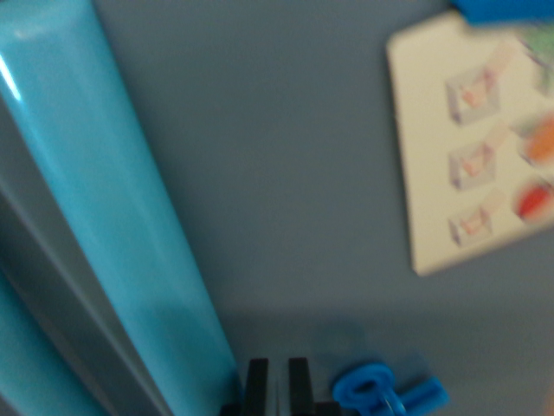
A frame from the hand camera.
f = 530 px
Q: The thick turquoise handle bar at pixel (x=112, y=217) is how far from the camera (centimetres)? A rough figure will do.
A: 11cm
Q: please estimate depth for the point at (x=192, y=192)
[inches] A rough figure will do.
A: 5in
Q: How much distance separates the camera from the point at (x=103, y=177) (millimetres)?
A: 110mm
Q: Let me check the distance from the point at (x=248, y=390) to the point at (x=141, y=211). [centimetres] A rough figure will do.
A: 5cm
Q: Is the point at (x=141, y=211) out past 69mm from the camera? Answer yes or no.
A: yes
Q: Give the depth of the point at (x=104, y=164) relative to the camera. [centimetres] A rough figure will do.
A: 11cm
